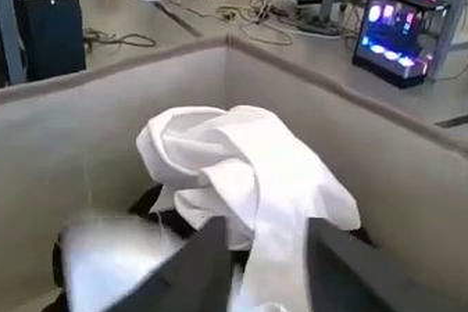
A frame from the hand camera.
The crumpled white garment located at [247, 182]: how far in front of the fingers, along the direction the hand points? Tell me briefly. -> About 14.4 cm along the axis.
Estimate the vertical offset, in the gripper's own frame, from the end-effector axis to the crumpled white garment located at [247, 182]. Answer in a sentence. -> The gripper should go 4.2 cm down.
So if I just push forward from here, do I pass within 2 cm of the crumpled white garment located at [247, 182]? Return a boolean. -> false
